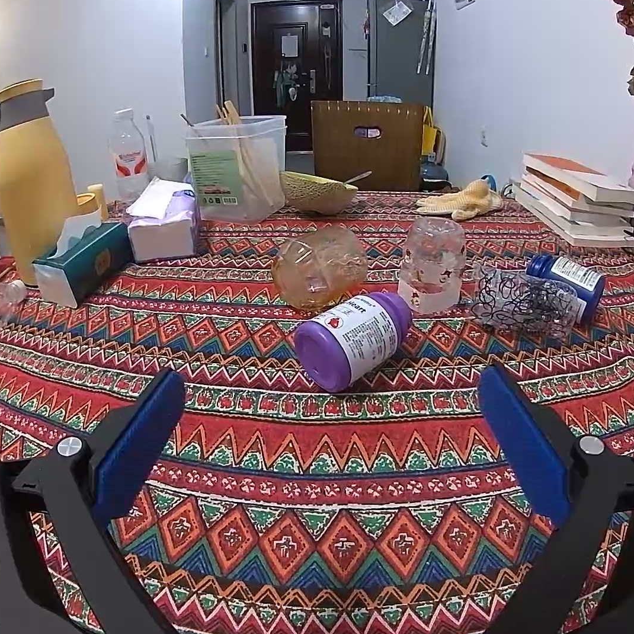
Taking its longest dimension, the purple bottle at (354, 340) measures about 4.2 inches.
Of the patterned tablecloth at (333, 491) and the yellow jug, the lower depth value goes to the patterned tablecloth.
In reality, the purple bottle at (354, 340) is 2.4 inches wide.
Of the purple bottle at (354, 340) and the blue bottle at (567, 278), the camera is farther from the blue bottle.
